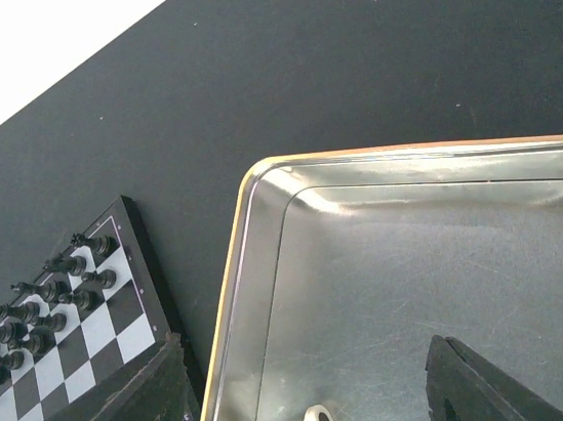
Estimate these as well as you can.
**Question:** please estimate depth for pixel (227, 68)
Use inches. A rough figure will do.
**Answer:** 13 inches

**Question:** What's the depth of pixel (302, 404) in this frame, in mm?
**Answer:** 228 millimeters

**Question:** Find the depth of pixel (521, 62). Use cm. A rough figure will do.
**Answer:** 22 centimeters

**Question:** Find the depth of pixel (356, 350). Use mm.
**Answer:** 221 millimeters

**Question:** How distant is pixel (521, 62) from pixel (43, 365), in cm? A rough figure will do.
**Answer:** 41 centimeters

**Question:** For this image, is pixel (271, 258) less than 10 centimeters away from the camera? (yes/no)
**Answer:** no

